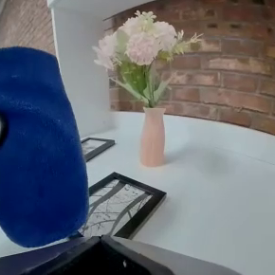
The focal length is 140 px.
Seen from the camera, pixel (176, 173) lies at a depth of 12.0 inches.
From the look of it, pixel (172, 93) is 23.0 inches from the camera.
In this image, pixel (231, 153) is behind pixel (191, 176) by roughly 4.7 inches.
In this image, the depth of pixel (213, 181) is roughly 11.0 inches.
